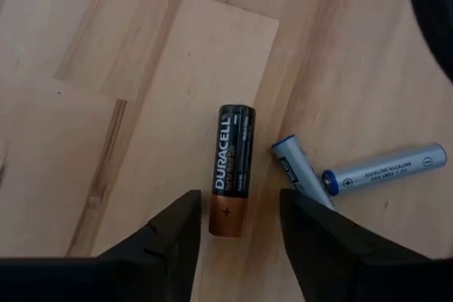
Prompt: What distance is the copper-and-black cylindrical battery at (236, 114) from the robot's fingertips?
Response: 3.5 cm.

